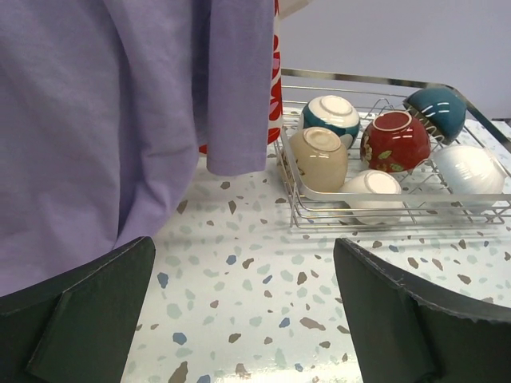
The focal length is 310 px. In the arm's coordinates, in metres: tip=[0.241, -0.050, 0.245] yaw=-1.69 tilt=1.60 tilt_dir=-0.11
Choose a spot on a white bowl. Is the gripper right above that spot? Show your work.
White bowl: pixel (471, 169)
Where the gripper would land: (216, 375)
Gap right in the image ≈ 0.341 m
Gap up in the image ≈ 0.250 m
Image right, in the arm's axes = (cos(yaw), sin(yaw)) = (cos(-1.69), sin(-1.69)) = (-0.119, -0.993)
Image up, in the arm's axes = (-sin(yaw), cos(yaw)) = (0.993, -0.119)
Move = gap right × image right + gap up × image up = 0.341 × (-0.119, -0.993) + 0.250 × (0.993, -0.119) = (0.208, -0.368) m
Goal = tip + move = (0.241, -0.050) + (0.208, -0.368) = (0.449, -0.418) m
Length of the move = √(0.208² + (-0.368)²) = 0.423 m
Lined up (within 0.02 m)? 0.423 ≥ 0.02, so no
